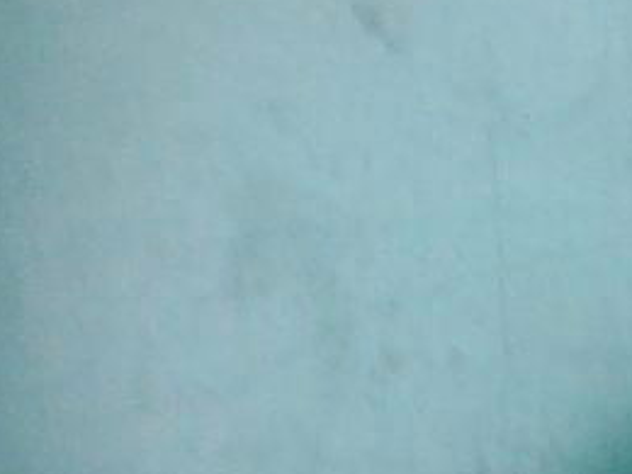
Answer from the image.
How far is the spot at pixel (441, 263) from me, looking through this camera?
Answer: Maybe 29.0 centimetres.
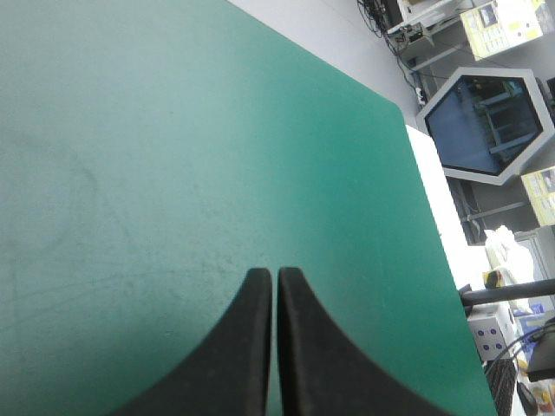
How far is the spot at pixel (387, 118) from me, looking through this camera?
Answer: Maybe 87.8 centimetres.
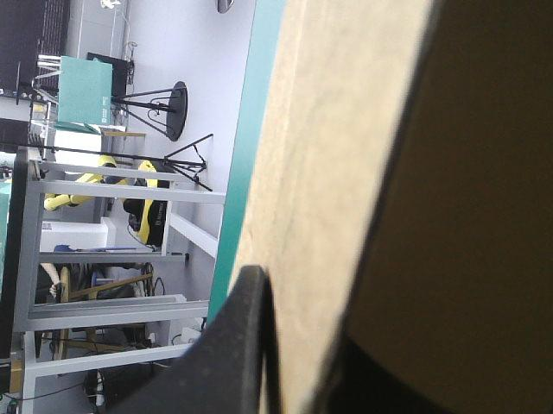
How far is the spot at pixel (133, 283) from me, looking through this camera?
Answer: Maybe 312.4 centimetres.
